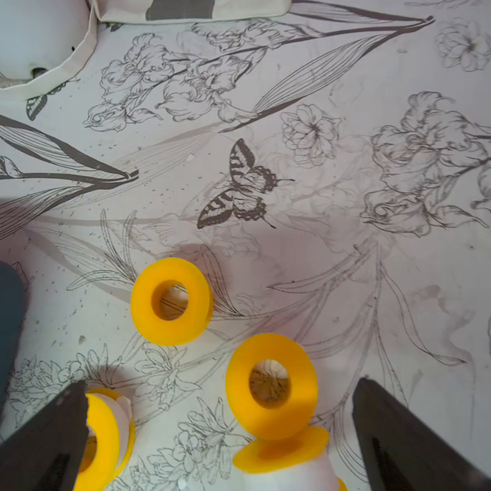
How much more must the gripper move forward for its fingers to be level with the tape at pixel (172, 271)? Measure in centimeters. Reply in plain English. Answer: The remaining forward travel before the fingers are even with the tape at pixel (172, 271) is 11.0 cm.
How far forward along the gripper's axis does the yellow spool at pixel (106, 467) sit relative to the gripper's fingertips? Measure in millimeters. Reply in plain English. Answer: Projected onto the approach axis, the distance from the fingertips to the yellow spool at pixel (106, 467) comes to 31 mm.
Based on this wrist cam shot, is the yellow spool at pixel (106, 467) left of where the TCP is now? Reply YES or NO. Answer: YES
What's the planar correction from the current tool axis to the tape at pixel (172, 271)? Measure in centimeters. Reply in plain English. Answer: To line the gripper up with the tape at pixel (172, 271) in its own frame, it should move 3.8 cm left and 2.2 cm down.
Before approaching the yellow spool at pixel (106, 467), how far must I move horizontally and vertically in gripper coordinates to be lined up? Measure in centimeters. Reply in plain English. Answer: Aligning the claw with the yellow spool at pixel (106, 467) in the gripper frame takes 7.2 cm left and 10.6 cm down.
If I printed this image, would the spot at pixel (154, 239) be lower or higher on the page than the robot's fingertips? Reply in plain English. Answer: The spot at pixel (154, 239) is higher in the image.
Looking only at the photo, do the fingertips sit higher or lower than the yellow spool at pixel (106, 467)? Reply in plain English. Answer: The fingertips are higher in the photo.
